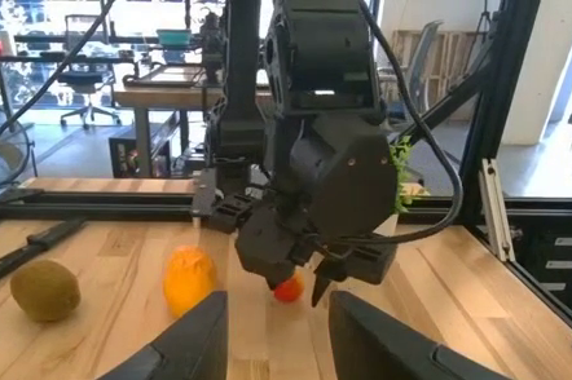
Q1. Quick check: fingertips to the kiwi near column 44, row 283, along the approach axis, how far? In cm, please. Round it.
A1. 28

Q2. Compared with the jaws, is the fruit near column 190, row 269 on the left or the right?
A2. left

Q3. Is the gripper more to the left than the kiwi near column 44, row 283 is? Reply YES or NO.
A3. NO

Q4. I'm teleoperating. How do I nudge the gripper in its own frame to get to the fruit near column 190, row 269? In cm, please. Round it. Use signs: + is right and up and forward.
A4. -7, -13, 30

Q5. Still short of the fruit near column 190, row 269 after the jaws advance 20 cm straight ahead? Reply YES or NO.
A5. YES

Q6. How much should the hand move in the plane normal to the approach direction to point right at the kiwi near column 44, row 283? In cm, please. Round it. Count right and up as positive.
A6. -21, -13

